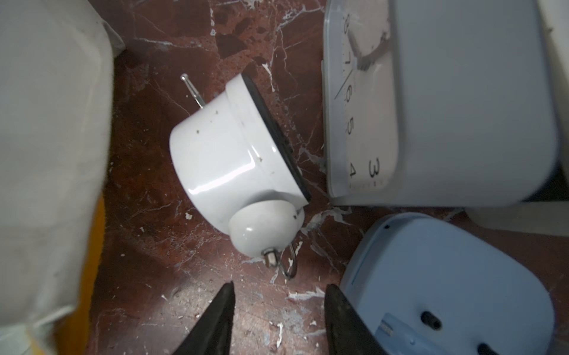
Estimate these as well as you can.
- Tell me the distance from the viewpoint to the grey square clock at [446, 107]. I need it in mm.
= 57
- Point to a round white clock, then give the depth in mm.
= [233, 159], 86mm
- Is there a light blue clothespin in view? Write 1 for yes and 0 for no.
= 0
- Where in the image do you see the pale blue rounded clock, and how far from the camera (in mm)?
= [431, 292], 107mm
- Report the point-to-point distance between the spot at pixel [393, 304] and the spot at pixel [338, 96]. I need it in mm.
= 128
